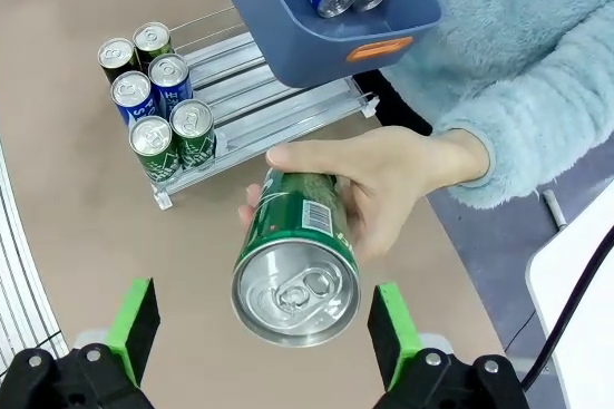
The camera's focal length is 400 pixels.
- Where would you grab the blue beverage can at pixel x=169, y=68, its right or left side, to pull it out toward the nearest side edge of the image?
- Left
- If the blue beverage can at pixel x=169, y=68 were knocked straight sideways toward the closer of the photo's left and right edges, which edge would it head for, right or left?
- Left
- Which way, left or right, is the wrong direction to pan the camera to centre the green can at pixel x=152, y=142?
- Right
